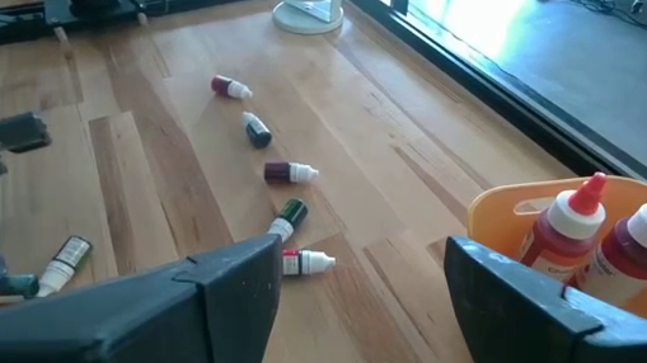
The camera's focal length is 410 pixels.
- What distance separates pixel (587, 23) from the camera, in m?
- Looks like 2.487 meters.
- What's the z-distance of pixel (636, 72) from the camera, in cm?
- It's roughly 210.6 centimeters from the lens.
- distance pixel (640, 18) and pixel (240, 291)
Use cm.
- ~333.9 centimeters
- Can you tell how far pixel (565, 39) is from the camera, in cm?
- About 234.4 centimeters.
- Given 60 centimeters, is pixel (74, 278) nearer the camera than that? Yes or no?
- Yes
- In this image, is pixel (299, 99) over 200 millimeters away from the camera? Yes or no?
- Yes
